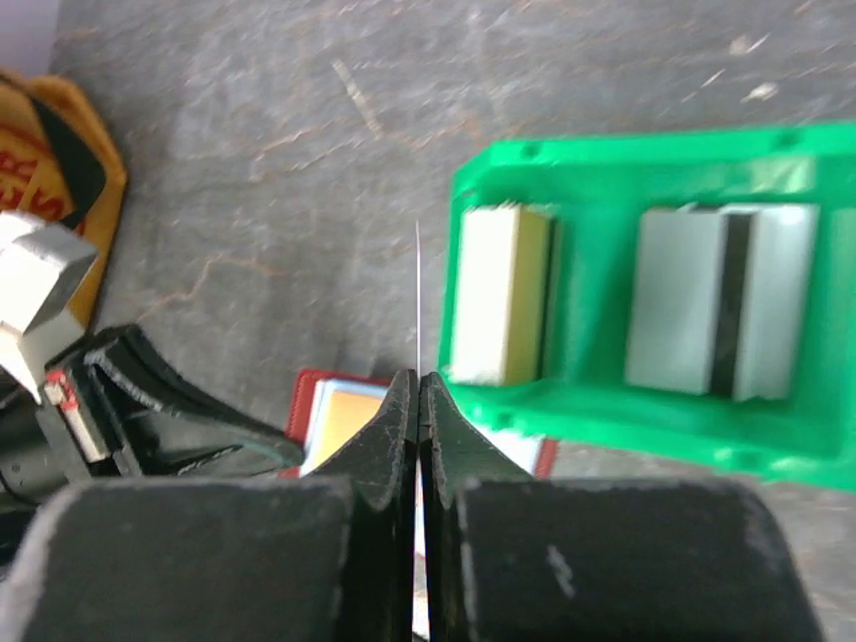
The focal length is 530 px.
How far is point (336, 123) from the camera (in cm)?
35.3
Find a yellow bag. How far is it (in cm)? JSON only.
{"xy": [63, 174], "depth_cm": 38.6}
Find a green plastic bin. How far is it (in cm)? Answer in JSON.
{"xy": [602, 181], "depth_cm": 23.3}
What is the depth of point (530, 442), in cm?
29.1
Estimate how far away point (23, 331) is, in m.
0.238
